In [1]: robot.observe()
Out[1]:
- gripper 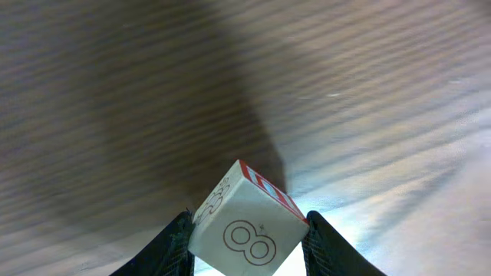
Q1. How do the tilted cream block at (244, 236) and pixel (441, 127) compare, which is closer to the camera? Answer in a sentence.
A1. The tilted cream block at (244, 236) is the nearer one.

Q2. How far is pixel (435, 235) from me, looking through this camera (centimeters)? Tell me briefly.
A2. Depth: 12.6 cm.

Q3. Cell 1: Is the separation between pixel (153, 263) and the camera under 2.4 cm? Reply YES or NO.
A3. NO

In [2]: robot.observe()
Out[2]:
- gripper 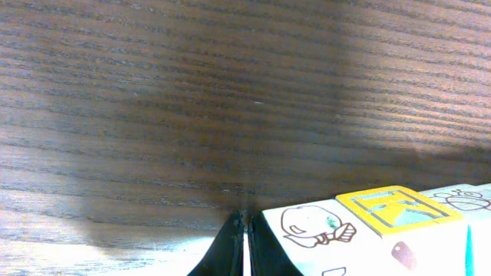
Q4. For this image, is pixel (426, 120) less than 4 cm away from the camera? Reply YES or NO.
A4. NO

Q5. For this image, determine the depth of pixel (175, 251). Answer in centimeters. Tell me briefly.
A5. Around 9.6 cm.

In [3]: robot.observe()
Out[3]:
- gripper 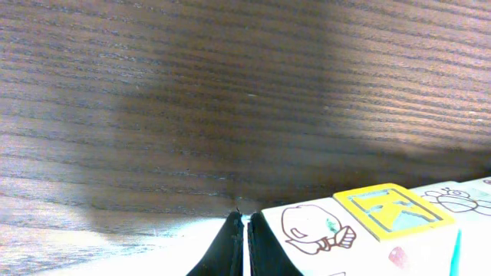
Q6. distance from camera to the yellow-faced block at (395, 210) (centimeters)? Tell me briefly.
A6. Close to 9.0 cm.

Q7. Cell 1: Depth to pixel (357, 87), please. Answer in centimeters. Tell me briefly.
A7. Roughly 11.2 cm from the viewpoint.

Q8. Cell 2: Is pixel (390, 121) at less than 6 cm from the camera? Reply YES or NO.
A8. NO

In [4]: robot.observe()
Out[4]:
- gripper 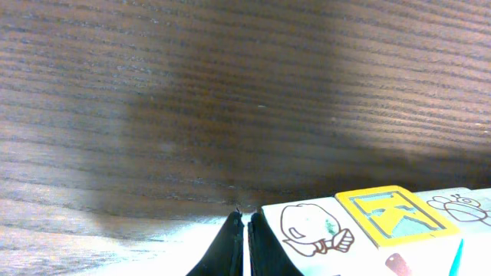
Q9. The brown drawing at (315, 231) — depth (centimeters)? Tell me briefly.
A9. Depth: 8.4 cm.

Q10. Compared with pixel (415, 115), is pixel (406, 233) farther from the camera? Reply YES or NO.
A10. NO

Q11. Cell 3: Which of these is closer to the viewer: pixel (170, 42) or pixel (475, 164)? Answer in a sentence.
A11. Pixel (170, 42) is closer.

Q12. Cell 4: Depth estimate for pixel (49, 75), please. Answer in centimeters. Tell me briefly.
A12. Approximately 8.4 cm.

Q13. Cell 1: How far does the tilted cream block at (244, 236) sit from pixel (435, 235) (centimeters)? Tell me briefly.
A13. Close to 10.8 cm.

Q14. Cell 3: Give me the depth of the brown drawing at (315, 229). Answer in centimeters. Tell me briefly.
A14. About 8.4 cm from the camera.

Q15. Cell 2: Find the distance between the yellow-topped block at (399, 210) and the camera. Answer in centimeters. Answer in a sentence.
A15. The camera is 8.8 cm from the yellow-topped block at (399, 210).

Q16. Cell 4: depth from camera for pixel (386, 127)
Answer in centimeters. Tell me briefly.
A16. Around 10.9 cm.

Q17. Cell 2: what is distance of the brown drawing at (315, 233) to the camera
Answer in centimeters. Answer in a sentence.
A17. It's 8.3 cm away.

